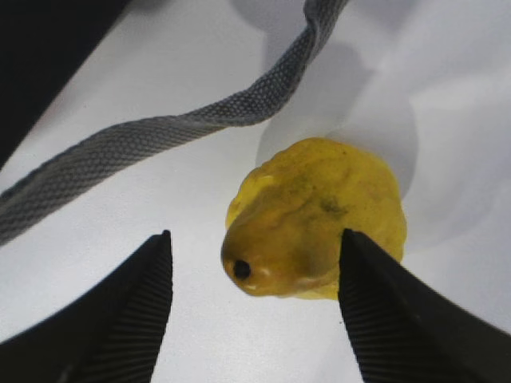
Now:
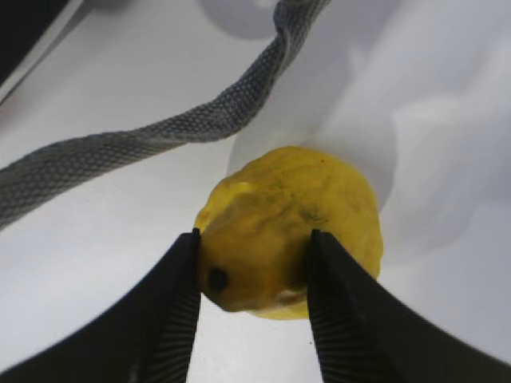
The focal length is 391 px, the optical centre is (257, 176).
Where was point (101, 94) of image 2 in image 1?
[139, 89]
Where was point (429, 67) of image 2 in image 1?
[450, 58]
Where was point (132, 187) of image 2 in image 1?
[167, 176]
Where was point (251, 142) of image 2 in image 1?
[278, 132]
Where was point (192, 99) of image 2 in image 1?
[223, 92]
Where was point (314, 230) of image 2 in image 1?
moved
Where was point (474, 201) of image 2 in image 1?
[495, 186]
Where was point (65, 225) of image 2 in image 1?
[104, 212]
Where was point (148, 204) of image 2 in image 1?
[182, 192]
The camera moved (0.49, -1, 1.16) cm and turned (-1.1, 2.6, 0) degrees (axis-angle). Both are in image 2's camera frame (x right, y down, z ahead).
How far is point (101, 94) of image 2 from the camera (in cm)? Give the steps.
In image 1: (139, 89)
Lens distortion: small
Corrected for the turn = (139, 89) rotated by (1.1, -2.6, 0) degrees = (119, 80)
Parallax in x = 119 - 101 = 18 px
Pixels from centre = 119 - 257 = -138 px
Depth = (focal length * move right - pixels from centre * move ahead) / parallax = (391 * 0.49 - (-138) * 1.16) / 18 = (191.59 - (-160.08)) / 18 = 351.67 / 18 = 19.5 cm
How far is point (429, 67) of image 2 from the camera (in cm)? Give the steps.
In image 1: (450, 58)
Lens distortion: small
Corrected for the turn = (450, 58) rotated by (1.1, -2.6, 0) degrees = (429, 52)
Parallax in y = 52 - 67 = -15 px
Pixels from centre = 52 - 176 = -124 px
Depth = (focal length * move down - pixels from centre * move ahead) / parallax = (391 * (-1) - (-124) * 1.16) / (-15) = (-391 - (-143.84)) / (-15) = -247.16 / (-15) = 16.5 cm
